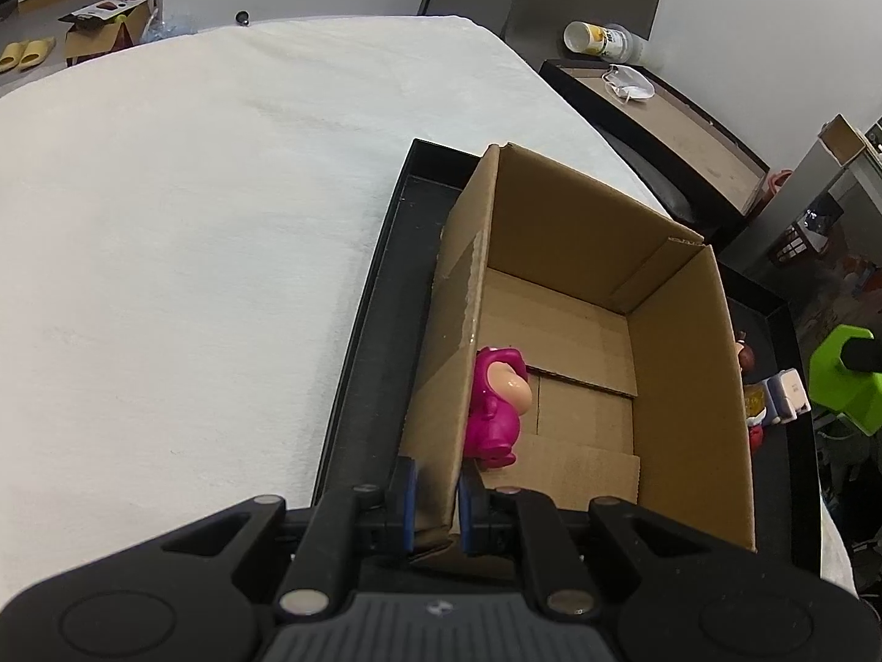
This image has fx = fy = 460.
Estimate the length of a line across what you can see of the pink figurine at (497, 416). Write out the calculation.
True span ≈ 6.1 cm
Edge pixels: (491, 468), (507, 347)
Span in the image = √((507 − 491)² + (468 − 347)²) = 122 px
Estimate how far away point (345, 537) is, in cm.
7.6
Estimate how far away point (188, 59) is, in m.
0.336
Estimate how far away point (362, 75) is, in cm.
38.5
